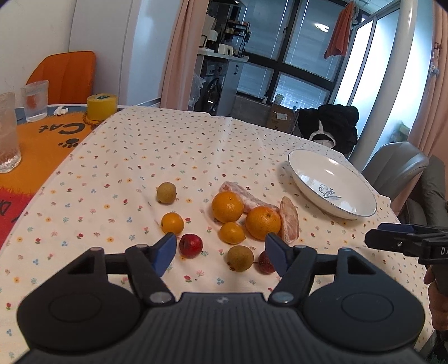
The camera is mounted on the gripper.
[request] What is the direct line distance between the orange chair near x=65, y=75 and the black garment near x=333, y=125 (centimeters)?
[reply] They're about 157.0 centimeters apart.
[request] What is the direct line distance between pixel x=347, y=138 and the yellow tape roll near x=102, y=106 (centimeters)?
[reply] They're about 130.0 centimeters apart.
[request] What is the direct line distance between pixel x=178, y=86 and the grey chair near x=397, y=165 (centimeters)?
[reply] They're about 142.1 centimeters apart.
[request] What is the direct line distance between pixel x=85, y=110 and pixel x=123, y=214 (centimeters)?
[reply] They're about 42.3 centimeters apart.
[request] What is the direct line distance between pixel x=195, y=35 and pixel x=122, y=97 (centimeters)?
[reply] They're about 62.1 centimeters apart.
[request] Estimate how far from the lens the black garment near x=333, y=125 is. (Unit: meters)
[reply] That's 1.149 meters.
